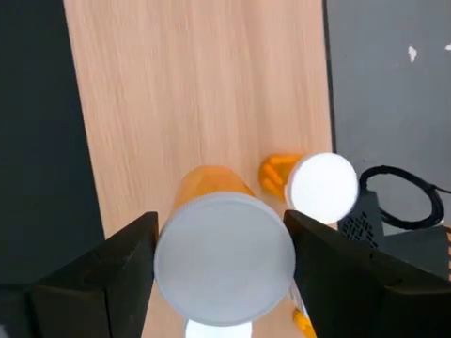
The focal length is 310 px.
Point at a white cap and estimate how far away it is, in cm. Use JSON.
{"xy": [321, 189], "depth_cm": 18.7}
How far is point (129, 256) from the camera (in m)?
0.071
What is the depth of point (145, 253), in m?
0.084
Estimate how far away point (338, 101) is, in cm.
119.5
